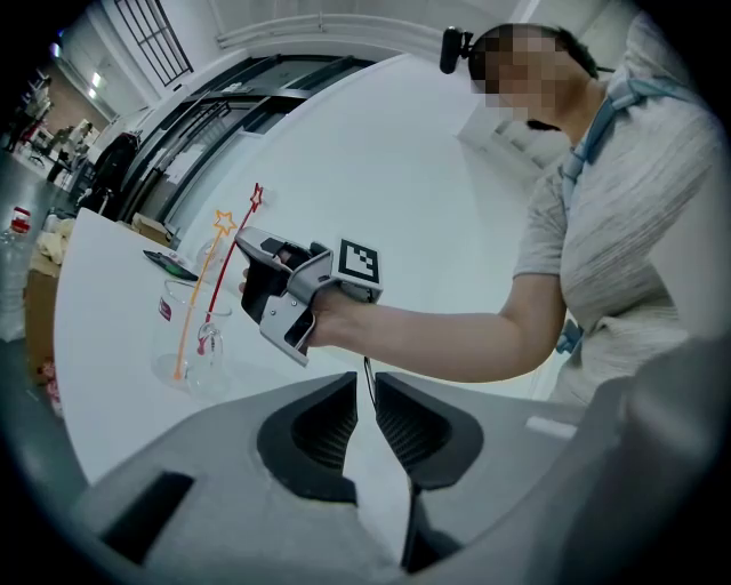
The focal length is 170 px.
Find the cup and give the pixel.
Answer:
(186, 335)

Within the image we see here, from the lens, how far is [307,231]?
30.62 inches

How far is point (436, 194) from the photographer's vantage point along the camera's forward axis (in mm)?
867

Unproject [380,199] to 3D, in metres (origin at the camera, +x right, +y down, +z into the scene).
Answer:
(0.077, -0.465, 0.830)

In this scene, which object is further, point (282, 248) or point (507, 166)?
point (507, 166)

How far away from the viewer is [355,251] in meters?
0.202

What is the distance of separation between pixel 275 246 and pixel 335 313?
0.101 metres

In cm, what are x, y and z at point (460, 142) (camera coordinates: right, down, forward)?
(70.6, -109.9, 95.7)

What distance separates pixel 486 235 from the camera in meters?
0.870

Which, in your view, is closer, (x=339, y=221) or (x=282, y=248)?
(x=282, y=248)

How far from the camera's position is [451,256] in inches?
32.61

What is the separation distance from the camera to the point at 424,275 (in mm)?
800

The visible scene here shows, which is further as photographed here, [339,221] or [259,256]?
[339,221]

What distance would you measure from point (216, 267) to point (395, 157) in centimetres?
109.1

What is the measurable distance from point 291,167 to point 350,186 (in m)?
0.369

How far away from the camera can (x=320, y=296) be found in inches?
6.97

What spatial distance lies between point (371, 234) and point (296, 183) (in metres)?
0.505

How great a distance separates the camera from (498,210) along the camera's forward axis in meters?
0.910
